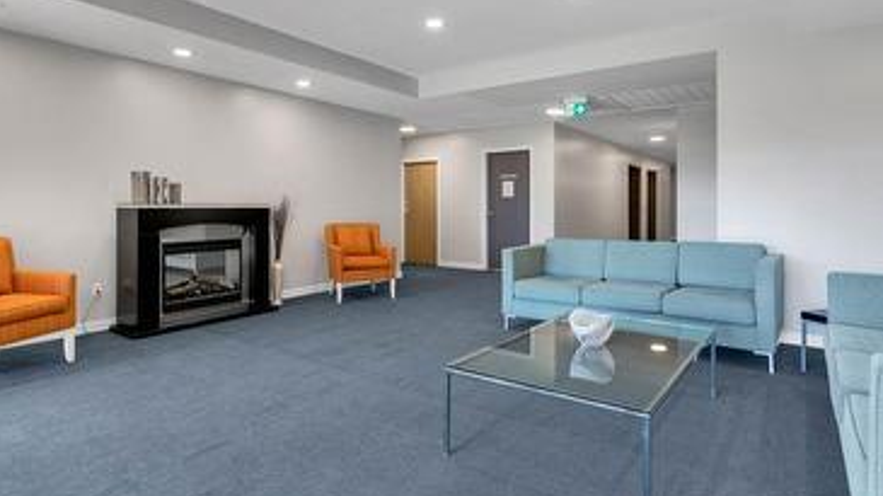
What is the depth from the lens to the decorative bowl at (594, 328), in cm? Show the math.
Opposite edges: (569, 327), (614, 327)
True size across the view ≈ 23.1 cm
Size in pixels = 614 - 569 = 45 px
Focal length ≈ 510 px
Depth = focal length × true size / size in pixels = 510 × 23.1 / 45 = 261.8 cm
